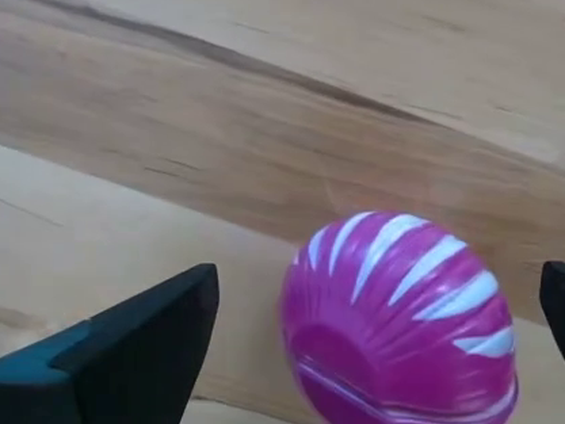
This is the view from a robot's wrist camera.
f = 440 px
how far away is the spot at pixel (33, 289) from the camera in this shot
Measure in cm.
13.4 centimetres
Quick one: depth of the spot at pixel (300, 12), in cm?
11.3 centimetres
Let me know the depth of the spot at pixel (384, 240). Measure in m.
0.082 metres
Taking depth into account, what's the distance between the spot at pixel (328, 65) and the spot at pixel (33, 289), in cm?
10.4 centimetres
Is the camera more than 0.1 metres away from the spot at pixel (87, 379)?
No
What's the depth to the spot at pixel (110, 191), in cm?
12.7 centimetres
